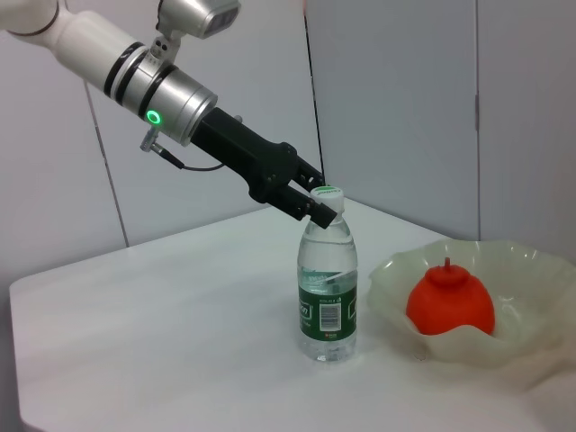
the depth at pixel 487,159, in cm? Digits only. 72.3
Camera distance of pixel 284,295, in cm? Digits only. 70.9
When you look at this photo, can you tell me which of the two, pixel 206,97 or pixel 105,270, is positioned farther away from the camera that took it? pixel 105,270
